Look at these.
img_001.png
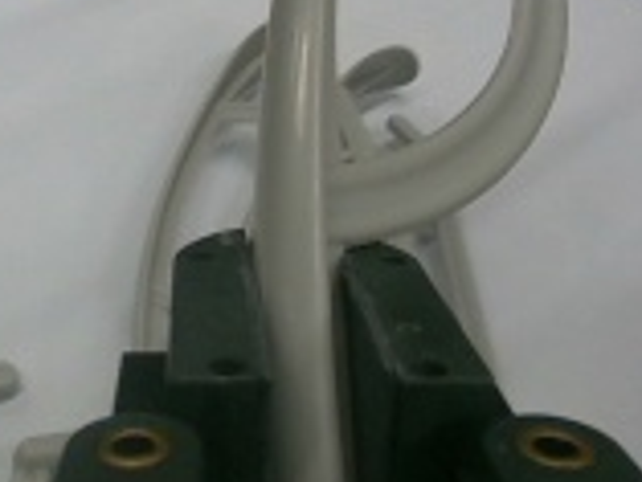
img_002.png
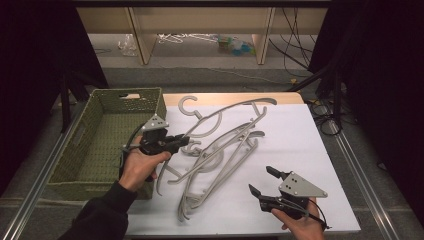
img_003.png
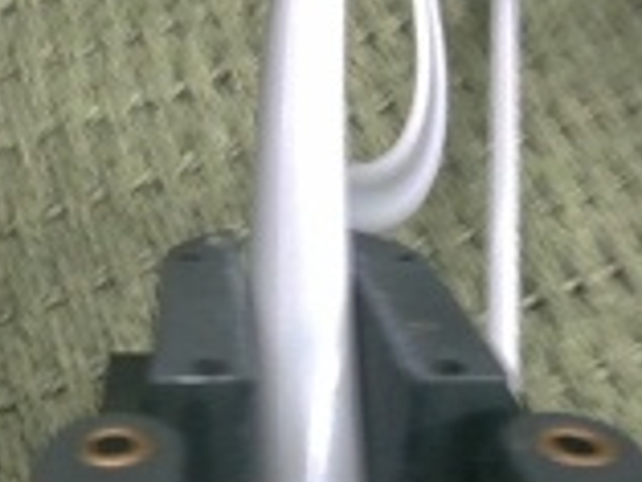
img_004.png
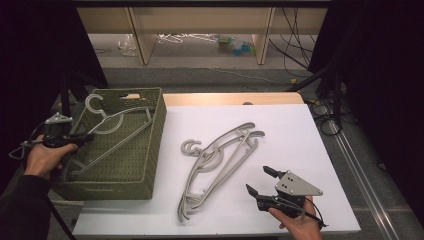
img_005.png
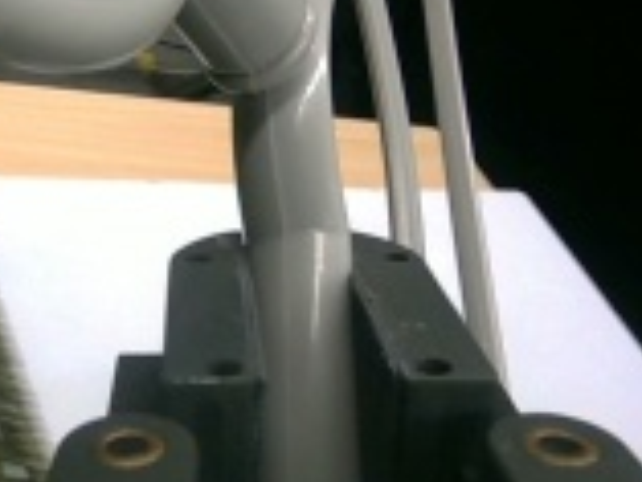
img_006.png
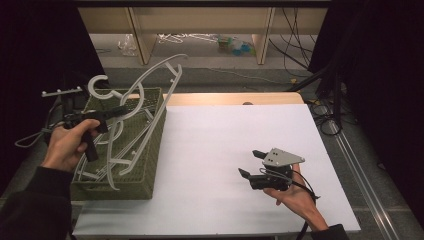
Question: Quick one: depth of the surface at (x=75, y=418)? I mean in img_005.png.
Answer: 38.3 cm

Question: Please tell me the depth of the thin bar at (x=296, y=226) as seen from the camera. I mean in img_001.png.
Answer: 10.2 cm

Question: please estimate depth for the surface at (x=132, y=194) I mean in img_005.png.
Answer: 50.4 cm

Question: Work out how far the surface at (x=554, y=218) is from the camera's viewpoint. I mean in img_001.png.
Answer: 40.2 cm

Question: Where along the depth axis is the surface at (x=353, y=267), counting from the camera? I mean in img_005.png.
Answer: 10.7 cm

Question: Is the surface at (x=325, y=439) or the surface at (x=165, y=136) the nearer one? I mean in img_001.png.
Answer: the surface at (x=325, y=439)

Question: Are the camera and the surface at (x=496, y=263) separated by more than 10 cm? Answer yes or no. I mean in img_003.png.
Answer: yes

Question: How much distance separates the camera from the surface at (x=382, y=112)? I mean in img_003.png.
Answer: 26.5 cm

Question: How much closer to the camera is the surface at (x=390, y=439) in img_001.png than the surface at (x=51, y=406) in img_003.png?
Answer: 13.1 cm

